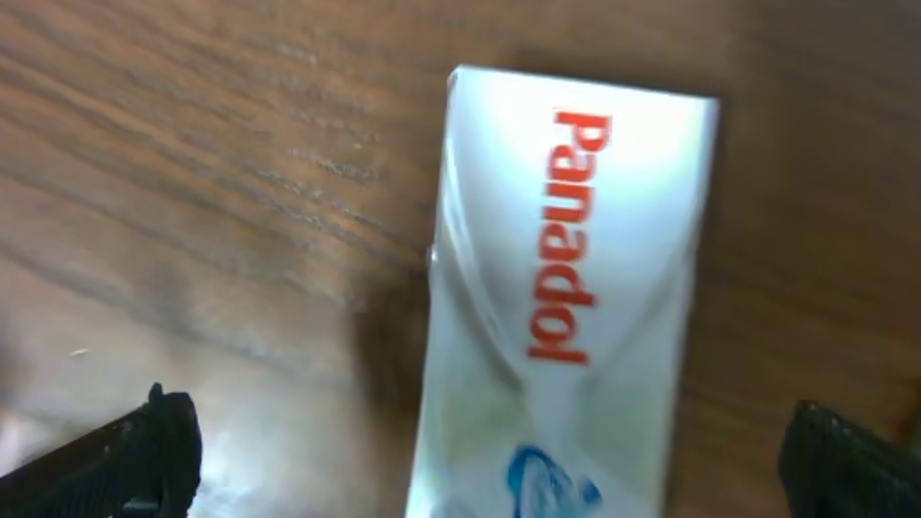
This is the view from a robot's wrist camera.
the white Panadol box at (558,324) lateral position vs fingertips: right by 1.3 centimetres
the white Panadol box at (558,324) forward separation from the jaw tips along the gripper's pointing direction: 2.3 centimetres
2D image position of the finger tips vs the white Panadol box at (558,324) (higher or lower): lower
